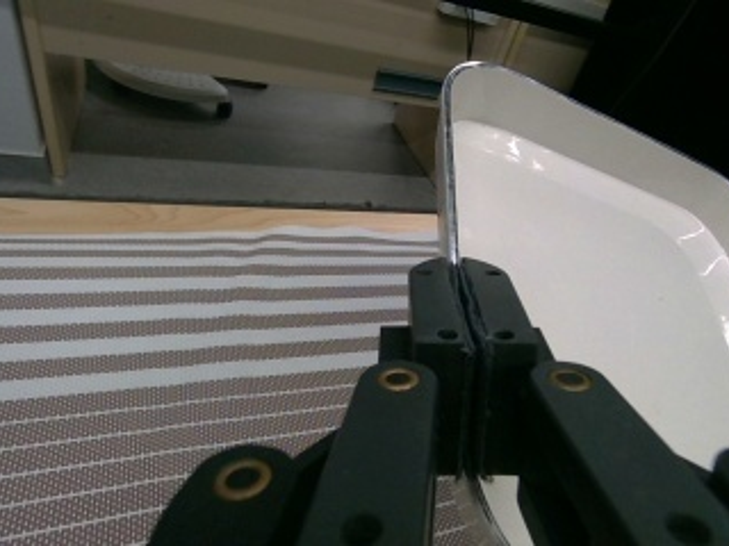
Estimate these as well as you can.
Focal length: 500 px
Operator: closer one? the spot at 333,194 / the spot at 69,221
A) the spot at 333,194
B) the spot at 69,221
Robot: B)
Operator: Measure how far the spot at 557,214 and the spot at 117,58 are from each other.
A) 0.769 meters
B) 2.114 meters
C) 0.464 meters
D) 1.275 meters
Robot: D)
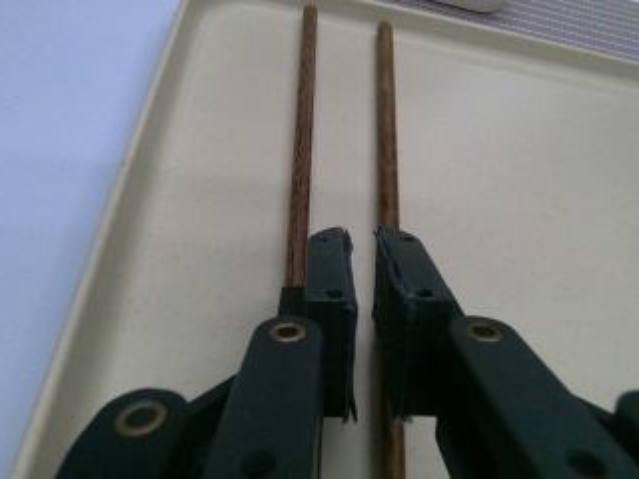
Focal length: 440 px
Operator: closer one? the spot at 586,86 / the spot at 406,106
A) the spot at 406,106
B) the spot at 586,86
Robot: A)
Operator: Measure how far the spot at 586,86 and the spot at 406,106 are from each other.
A) 0.126 meters
B) 0.088 meters
Robot: A)
